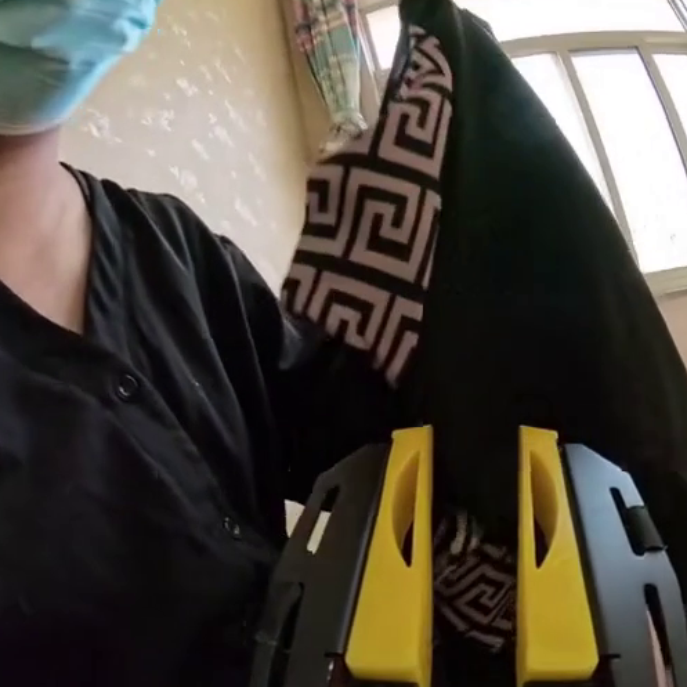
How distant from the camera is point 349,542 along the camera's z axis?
76 millimetres

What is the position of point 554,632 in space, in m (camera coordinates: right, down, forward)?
(0.033, 0.048, 0.046)

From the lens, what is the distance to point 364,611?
0.197 feet

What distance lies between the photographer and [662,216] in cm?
131.9

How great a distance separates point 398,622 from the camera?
0.056m

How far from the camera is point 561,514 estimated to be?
6.8cm

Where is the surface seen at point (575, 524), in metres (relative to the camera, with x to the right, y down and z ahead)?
(0.049, 0.038, 0.066)

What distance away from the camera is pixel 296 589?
6.8 cm

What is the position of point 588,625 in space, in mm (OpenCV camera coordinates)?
(40, 48, 45)

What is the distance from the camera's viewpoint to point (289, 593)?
68mm

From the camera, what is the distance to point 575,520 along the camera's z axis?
66 mm

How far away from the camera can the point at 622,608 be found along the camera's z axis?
4.5 cm
